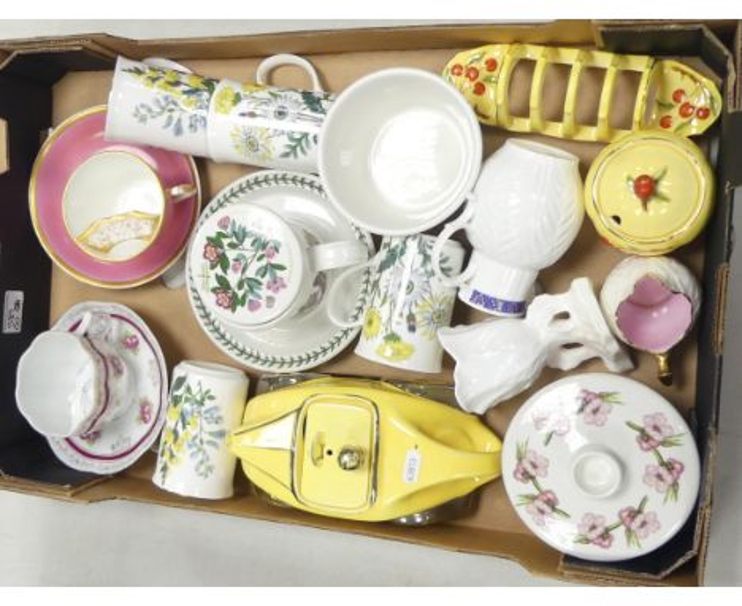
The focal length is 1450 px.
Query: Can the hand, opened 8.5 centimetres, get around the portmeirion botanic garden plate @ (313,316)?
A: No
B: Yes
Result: A
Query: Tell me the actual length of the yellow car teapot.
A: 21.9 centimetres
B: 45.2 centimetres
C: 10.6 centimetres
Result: A
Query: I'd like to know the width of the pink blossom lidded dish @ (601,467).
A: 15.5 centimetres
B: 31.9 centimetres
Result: A
